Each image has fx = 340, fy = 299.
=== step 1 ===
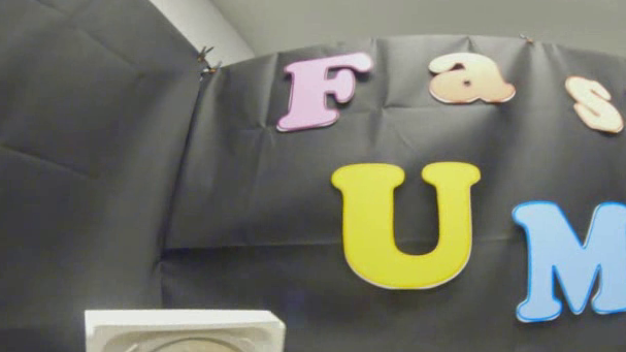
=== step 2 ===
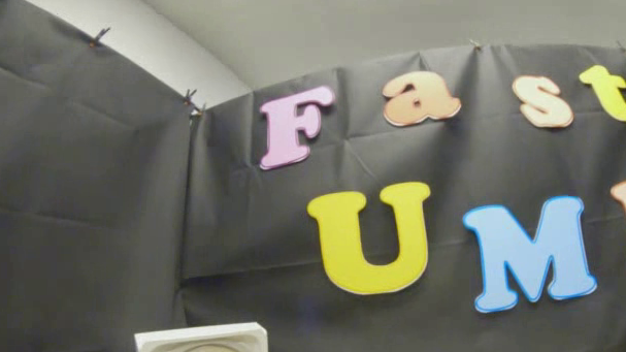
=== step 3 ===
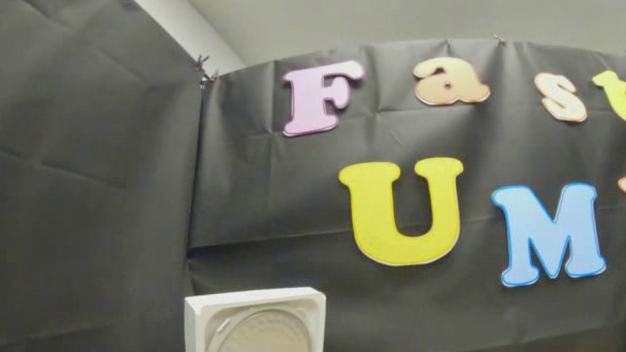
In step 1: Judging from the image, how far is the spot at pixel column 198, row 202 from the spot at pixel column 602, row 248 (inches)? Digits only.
46.5

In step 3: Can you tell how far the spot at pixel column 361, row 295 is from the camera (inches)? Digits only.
34.3

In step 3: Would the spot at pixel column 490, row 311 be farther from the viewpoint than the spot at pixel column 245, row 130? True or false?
False

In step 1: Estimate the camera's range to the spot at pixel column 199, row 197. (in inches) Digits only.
39.7

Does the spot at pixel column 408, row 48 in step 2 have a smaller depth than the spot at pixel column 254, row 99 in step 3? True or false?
False

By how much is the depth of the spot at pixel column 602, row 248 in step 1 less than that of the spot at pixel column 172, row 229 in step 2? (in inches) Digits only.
23.9

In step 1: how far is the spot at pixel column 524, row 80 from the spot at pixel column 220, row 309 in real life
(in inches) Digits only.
48.3

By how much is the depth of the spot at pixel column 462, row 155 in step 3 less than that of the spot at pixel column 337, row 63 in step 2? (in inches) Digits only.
76.3

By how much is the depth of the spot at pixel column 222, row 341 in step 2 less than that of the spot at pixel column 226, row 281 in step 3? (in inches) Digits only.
17.9

